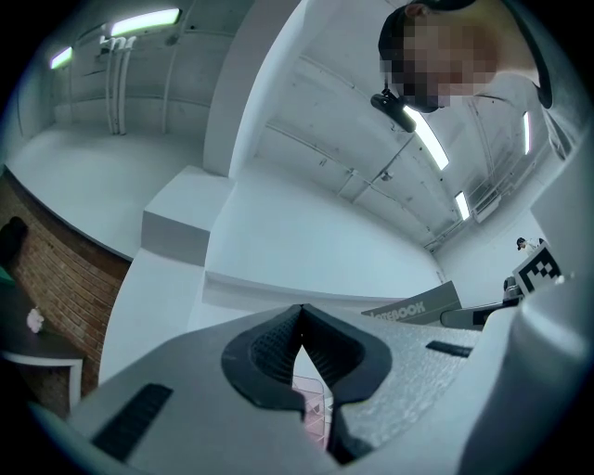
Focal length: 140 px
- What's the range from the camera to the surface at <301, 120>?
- 160 centimeters.
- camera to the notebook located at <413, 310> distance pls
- 19 centimeters.
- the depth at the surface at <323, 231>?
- 144 centimeters.
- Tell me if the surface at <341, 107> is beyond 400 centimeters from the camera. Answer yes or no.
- No.
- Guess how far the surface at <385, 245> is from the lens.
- 202 centimeters.
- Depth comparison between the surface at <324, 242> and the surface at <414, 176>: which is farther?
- The surface at <414, 176>.
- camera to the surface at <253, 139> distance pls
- 133 centimeters.
